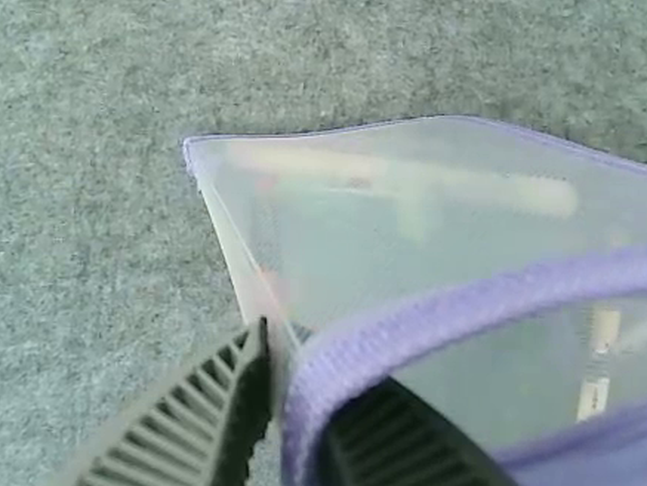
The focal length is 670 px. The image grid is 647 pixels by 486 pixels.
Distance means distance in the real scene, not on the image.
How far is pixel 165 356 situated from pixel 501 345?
130 millimetres

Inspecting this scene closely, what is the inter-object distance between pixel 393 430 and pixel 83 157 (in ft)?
0.682

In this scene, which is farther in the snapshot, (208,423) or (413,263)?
(413,263)

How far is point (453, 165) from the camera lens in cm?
26.8

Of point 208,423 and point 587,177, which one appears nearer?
point 208,423

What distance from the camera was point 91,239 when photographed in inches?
10.46

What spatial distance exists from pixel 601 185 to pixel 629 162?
0.025m

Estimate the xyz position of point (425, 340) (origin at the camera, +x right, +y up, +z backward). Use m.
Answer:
(0.017, -0.016, -0.110)

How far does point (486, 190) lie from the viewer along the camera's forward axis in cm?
26.8

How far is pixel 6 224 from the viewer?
0.861 feet

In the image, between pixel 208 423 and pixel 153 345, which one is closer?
pixel 208 423

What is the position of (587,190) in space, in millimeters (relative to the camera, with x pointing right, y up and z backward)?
(107, 21, -275)

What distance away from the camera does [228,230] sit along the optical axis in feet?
0.846

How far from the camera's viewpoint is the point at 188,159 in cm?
27.3

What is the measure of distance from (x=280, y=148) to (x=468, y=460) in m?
0.189

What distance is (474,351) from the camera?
25.8cm

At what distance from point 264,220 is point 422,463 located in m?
0.169

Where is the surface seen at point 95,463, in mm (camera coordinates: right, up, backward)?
(-31, -30, -92)

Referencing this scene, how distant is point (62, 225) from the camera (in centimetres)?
26.5

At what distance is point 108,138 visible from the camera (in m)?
0.271

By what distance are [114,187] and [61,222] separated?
0.025m
